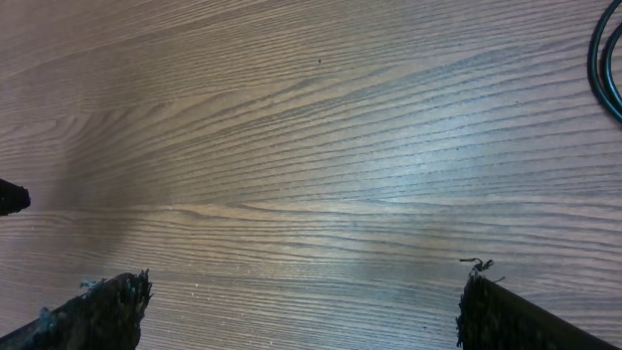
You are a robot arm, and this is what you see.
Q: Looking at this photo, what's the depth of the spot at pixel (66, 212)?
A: 40.6 centimetres
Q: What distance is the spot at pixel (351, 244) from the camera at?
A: 28.8 centimetres
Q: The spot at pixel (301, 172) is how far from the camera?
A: 30.9 centimetres
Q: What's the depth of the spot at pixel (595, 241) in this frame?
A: 23.2 centimetres
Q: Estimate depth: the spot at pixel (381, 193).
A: 28.3 centimetres
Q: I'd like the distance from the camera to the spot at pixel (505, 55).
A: 26.1 centimetres
